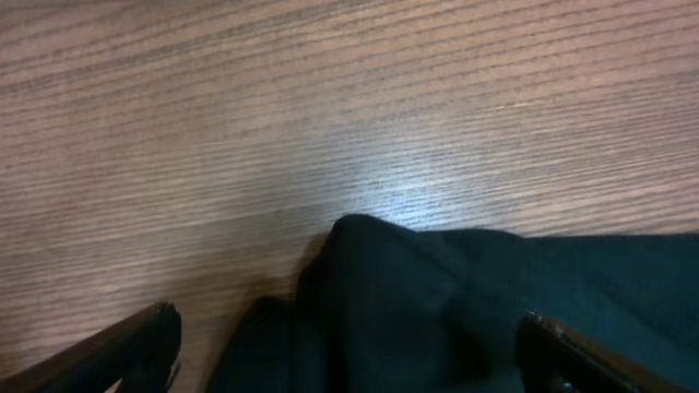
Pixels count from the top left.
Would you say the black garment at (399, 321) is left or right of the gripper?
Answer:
right
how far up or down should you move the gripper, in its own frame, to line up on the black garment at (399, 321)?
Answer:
1.9 in down
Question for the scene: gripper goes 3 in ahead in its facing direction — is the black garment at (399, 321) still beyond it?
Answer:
no
